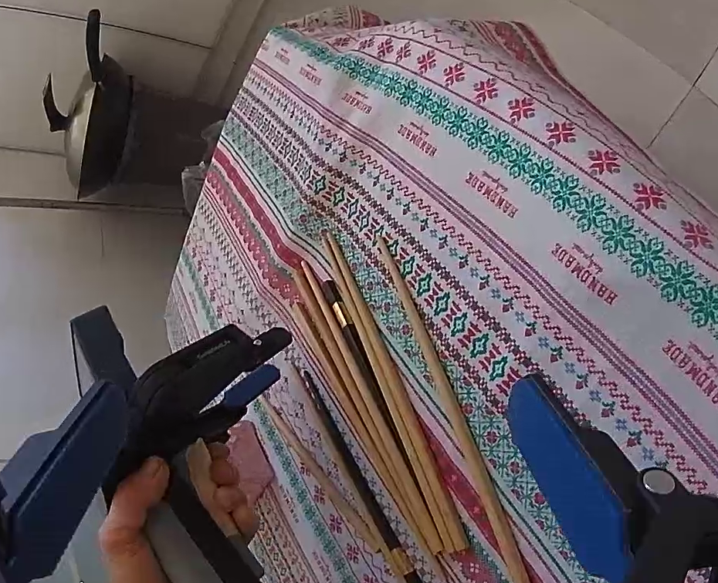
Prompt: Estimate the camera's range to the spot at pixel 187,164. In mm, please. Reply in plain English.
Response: Looking through the camera, the spot at pixel 187,164 is about 1001 mm away.

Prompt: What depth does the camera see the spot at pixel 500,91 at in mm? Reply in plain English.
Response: The distance from the camera to the spot at pixel 500,91 is 241 mm.

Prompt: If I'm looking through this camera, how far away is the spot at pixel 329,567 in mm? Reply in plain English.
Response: The distance between the lens and the spot at pixel 329,567 is 344 mm.

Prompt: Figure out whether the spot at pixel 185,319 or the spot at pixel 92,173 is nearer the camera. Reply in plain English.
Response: Measured from the camera, the closer of the spot at pixel 92,173 and the spot at pixel 185,319 is the spot at pixel 185,319.

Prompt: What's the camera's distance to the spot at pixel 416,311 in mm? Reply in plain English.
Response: From the lens, the spot at pixel 416,311 is about 286 mm away.

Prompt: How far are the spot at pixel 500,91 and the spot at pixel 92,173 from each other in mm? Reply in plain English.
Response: The direct distance between the spot at pixel 500,91 and the spot at pixel 92,173 works out to 888 mm.

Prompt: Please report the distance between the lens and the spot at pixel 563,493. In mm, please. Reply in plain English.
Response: Looking through the camera, the spot at pixel 563,493 is about 85 mm away.

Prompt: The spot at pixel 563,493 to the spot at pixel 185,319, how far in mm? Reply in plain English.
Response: The spot at pixel 563,493 and the spot at pixel 185,319 are 574 mm apart.

